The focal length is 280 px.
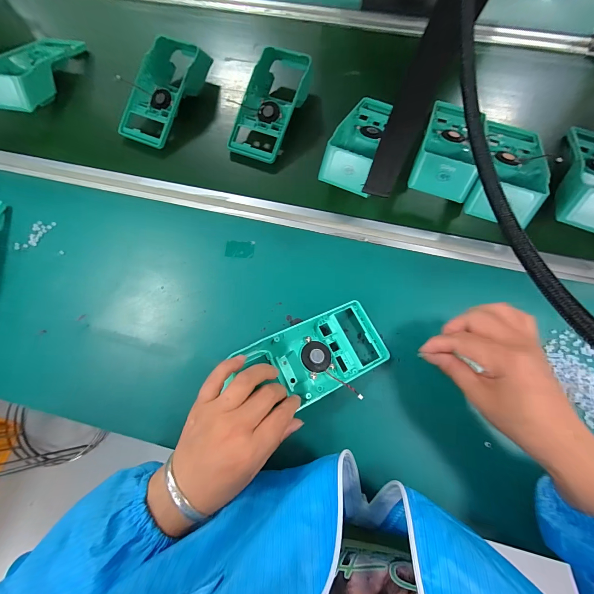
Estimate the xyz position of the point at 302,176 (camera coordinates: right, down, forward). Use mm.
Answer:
(9, -182, 426)

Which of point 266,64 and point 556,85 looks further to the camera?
point 556,85

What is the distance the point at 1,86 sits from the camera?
0.44 metres

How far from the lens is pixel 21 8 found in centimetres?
64.6

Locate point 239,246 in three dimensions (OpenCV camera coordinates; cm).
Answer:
(-7.9, -6.9, 38.4)

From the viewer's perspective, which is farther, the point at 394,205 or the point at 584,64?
the point at 584,64

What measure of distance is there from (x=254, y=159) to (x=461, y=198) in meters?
0.30

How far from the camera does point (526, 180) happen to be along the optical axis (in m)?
0.38

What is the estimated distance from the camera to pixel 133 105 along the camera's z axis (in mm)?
452

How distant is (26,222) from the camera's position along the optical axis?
0.41 m

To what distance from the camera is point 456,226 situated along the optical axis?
0.40 meters

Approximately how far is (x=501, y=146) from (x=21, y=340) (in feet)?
2.35

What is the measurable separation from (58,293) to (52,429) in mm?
1024

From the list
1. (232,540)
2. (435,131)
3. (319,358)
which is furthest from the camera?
(435,131)

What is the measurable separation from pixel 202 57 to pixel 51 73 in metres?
0.27

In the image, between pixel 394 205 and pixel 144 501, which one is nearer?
pixel 144 501

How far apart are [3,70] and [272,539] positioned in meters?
0.76

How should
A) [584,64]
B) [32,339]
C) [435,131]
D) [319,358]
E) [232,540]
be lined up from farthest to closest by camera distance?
[584,64], [435,131], [32,339], [319,358], [232,540]

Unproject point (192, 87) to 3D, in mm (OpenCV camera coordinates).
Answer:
(-171, -341, 459)

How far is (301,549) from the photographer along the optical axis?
18.5cm

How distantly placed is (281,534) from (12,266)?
476 millimetres

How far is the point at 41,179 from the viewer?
1.372ft

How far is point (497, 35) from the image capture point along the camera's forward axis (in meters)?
0.52
